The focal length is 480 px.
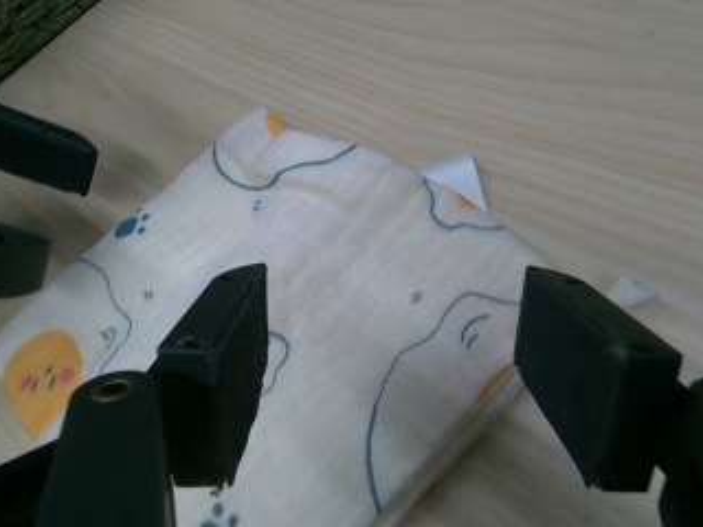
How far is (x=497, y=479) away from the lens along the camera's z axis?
129 millimetres

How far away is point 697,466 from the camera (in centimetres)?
6.1

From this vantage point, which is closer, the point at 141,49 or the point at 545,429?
the point at 545,429

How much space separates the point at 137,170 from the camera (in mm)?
215

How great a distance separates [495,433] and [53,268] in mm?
184

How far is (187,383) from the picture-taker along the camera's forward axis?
6.0cm

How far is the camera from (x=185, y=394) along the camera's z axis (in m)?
0.061

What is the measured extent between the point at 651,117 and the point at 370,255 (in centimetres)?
11.4

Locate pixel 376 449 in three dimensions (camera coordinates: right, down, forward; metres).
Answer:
(0.006, 0.047, 0.121)

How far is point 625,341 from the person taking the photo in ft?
0.225

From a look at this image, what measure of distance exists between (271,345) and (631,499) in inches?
3.90

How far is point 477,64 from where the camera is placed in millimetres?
200

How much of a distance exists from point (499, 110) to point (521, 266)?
0.268ft

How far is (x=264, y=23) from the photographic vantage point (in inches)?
9.67

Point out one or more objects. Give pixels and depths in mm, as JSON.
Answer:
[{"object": "cloth", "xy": [341, 253], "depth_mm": 150}]

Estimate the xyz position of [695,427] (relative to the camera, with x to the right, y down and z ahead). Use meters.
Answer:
(0.044, 0.021, 0.062)

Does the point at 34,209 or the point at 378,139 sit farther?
the point at 34,209

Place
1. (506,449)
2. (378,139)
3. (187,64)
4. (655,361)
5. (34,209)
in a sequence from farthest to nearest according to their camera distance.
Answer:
(187,64) > (34,209) > (378,139) > (506,449) > (655,361)
